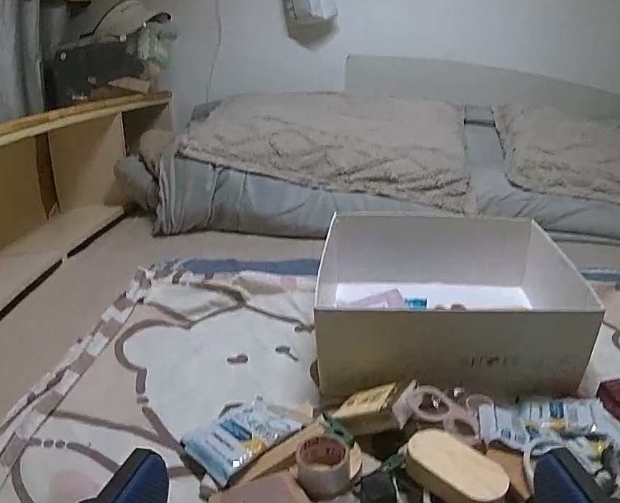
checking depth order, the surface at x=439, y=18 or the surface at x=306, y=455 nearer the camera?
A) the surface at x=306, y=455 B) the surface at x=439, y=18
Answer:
A) the surface at x=306, y=455
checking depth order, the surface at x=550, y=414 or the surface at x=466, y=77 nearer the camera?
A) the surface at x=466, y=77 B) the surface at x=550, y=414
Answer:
B) the surface at x=550, y=414
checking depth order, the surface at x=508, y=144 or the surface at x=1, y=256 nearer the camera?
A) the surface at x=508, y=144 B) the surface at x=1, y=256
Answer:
B) the surface at x=1, y=256
